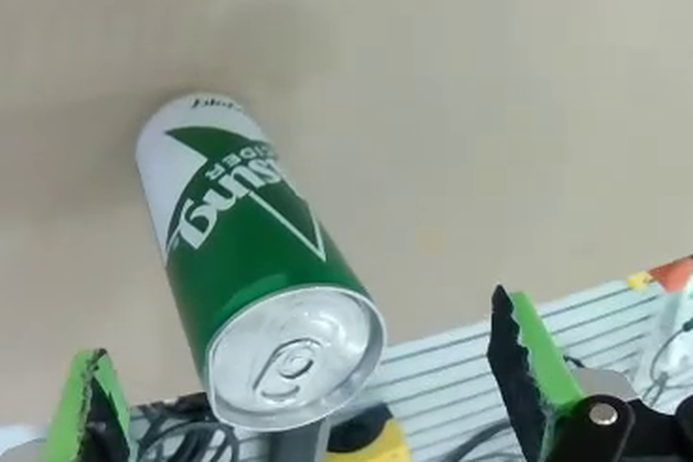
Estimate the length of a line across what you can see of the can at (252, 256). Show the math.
Real size ≈ 4.6 cm
Opposite edges: (171, 288), (324, 229)
Size in pixels = √((324 - 171)² + (288 - 229)²) = 164 px
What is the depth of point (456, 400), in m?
0.667
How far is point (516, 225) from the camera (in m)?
0.378
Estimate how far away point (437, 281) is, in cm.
37.6
